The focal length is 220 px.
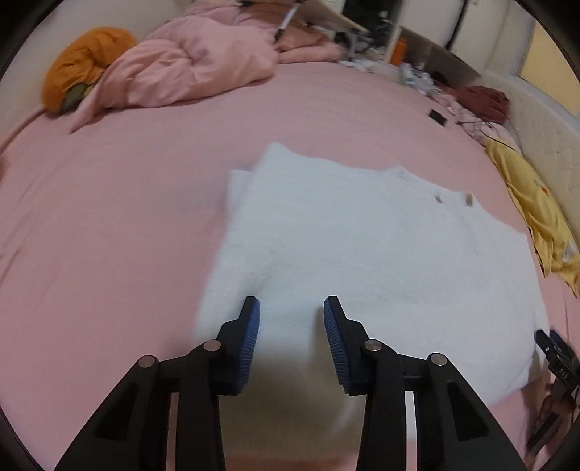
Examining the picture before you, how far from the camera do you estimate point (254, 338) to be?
10.6cm

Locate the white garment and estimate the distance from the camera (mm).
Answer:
(363, 254), 168 mm

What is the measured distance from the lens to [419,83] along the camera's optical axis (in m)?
0.916

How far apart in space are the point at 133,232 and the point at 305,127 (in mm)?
264

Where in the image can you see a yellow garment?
(537, 210)

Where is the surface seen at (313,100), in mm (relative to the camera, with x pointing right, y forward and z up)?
(48, 375, 290)

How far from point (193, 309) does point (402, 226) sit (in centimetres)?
19.3

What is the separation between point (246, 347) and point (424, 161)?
1.287 ft

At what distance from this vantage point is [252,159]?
0.745ft

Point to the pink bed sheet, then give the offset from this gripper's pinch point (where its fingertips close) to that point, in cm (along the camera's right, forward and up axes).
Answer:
[120, 217], offset (-15.0, 2.5, 6.0)

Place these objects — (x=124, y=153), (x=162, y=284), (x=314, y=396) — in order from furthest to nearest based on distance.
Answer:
(x=124, y=153) > (x=162, y=284) > (x=314, y=396)

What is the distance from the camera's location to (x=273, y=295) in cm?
13.8

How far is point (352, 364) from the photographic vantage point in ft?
0.230

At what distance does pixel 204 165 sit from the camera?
210 millimetres

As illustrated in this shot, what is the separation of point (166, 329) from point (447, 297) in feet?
0.731

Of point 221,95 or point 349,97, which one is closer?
point 221,95

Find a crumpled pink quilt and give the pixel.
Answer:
(189, 65)

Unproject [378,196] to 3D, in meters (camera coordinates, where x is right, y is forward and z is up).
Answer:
(0.091, 0.213, 0.051)

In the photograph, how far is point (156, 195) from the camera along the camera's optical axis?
0.581ft

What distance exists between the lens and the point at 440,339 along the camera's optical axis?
0.137 meters

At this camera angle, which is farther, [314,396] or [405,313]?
[405,313]
